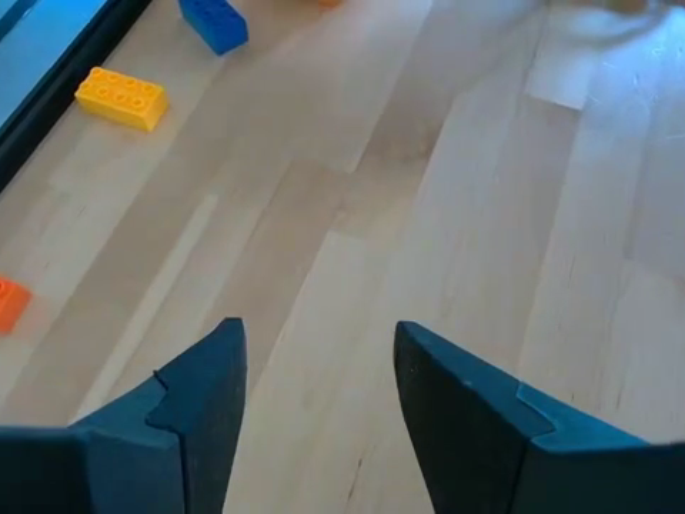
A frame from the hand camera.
What distance is the yellow block @ (119, 97) from the camera at? Roughly is fine. Reply in plain English.
Answer: The scene depth at the yellow block @ (119, 97) is 36 cm.
The yellow block @ (119, 97) — how wide is it in reality? Roughly is fine. Reply in plain English.
Answer: A grasp on the yellow block @ (119, 97) requires a jaw opening of about 4 cm.
how big is the yellow block @ (119, 97) lengthwise
Roughly is fine. Reply in plain English.
Answer: Physically, the yellow block @ (119, 97) is about 7 cm in length.
